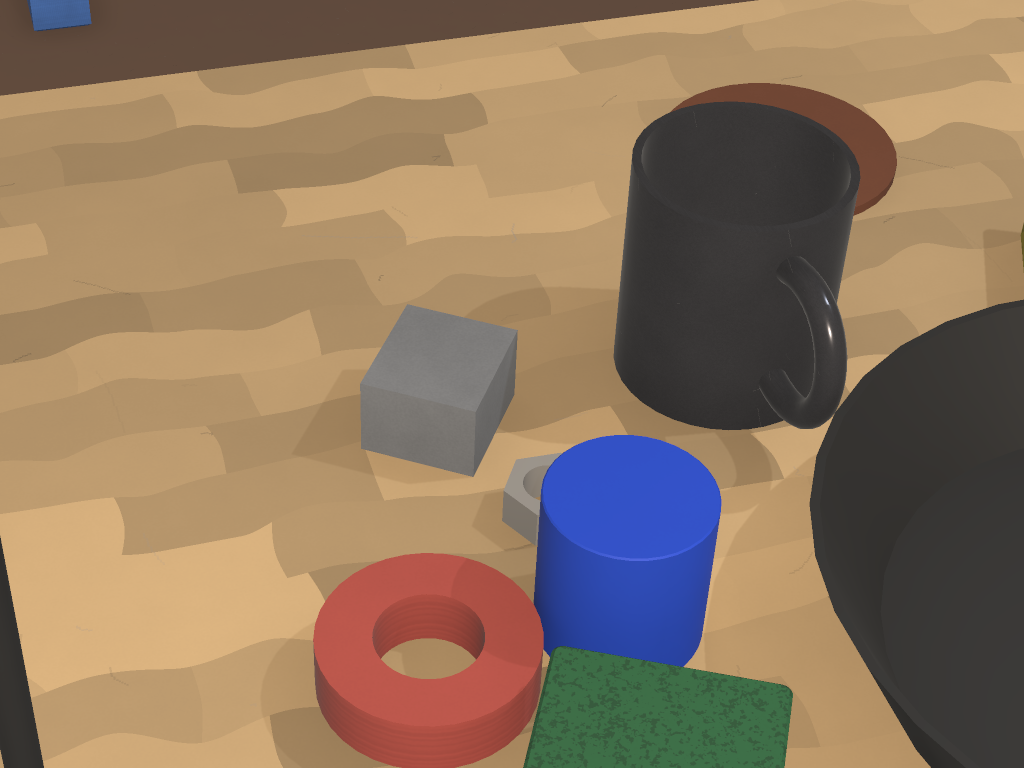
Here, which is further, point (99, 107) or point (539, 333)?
point (99, 107)

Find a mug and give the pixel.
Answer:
(736,283)

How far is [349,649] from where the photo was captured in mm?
547

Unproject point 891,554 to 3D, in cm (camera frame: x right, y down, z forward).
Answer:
(11.8, 5.3, 60.5)

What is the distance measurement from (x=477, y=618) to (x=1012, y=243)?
0.293 metres

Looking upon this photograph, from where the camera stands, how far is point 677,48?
2.740 ft

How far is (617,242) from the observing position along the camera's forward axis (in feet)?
2.390

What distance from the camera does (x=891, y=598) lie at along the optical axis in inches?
23.25

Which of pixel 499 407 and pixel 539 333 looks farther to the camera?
pixel 539 333

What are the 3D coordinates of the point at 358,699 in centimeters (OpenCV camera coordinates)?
(-4.2, 8.6, 53.4)

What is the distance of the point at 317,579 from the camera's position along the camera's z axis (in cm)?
59.3

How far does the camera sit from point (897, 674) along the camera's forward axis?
1.863 feet

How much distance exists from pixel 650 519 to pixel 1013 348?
164 millimetres

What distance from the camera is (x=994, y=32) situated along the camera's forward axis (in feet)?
2.807

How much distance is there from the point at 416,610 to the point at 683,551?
0.085 m

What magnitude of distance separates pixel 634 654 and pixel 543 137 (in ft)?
0.936

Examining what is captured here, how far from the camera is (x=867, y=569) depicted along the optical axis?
58.5 cm

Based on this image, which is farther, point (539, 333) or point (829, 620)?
point (539, 333)
